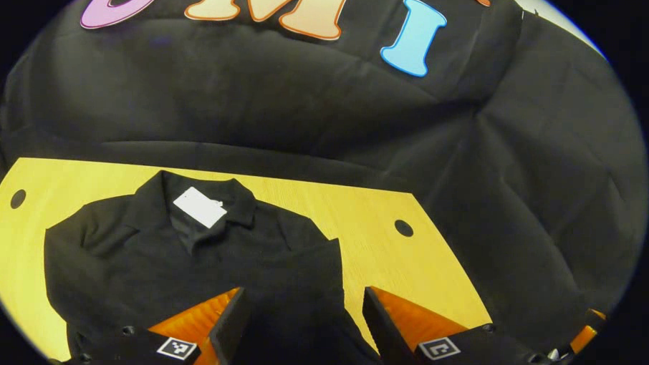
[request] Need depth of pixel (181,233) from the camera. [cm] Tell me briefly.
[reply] Relative to the camera, pixel (181,233) sits at a depth of 24.9cm.
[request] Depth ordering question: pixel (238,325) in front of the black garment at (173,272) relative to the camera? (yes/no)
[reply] yes
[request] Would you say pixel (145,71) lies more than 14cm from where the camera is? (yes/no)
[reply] yes
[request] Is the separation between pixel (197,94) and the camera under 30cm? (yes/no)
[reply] no
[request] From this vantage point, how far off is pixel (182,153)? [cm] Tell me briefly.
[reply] Pixel (182,153) sits 50.1cm from the camera.
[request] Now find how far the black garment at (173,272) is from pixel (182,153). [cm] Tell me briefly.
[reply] As the crow flies, pixel (182,153) to the black garment at (173,272) is 41.4cm.
